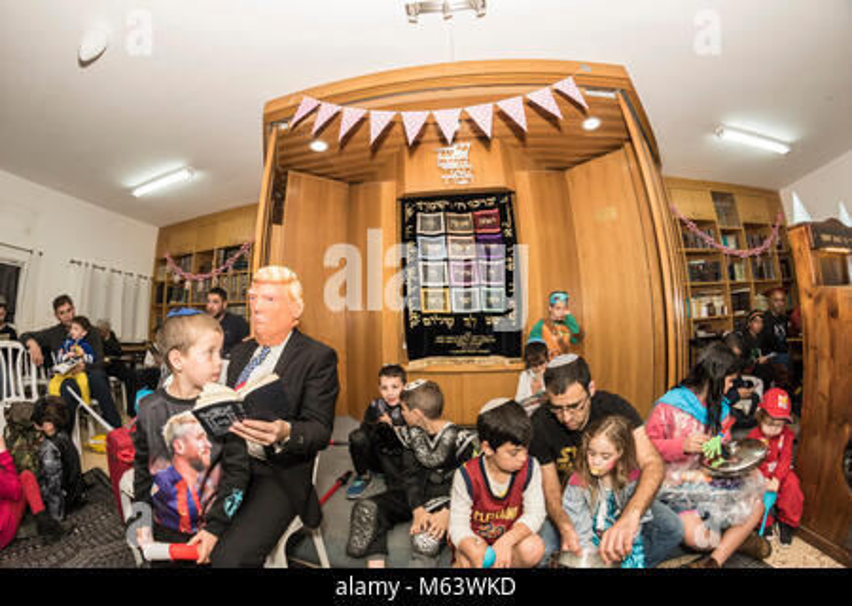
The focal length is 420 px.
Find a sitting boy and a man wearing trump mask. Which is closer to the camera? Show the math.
Sitting boy: pixel (413, 483), depth ≈ 171.5 cm
Man wearing trump mask: pixel (279, 417), depth ≈ 140.5 cm
Compare the depths: 140.5 < 171.5
Closer: man wearing trump mask
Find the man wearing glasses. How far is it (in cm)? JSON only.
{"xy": [563, 455], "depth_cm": 163.5}
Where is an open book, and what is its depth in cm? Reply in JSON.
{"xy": [226, 404], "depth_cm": 132.0}
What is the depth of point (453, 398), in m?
1.581
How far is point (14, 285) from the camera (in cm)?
180.3
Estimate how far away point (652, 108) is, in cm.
176.5
